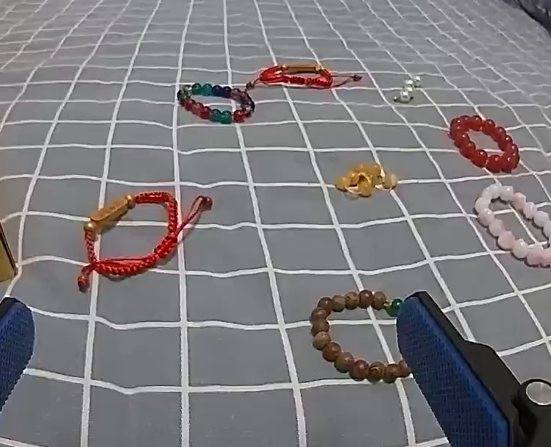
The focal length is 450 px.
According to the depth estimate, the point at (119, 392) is 18 cm from the camera.
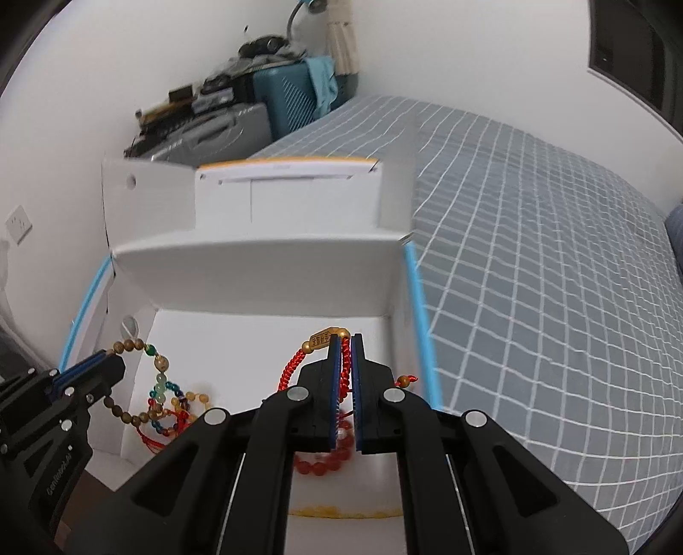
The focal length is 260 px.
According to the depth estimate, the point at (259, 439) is 6 cm from the camera.
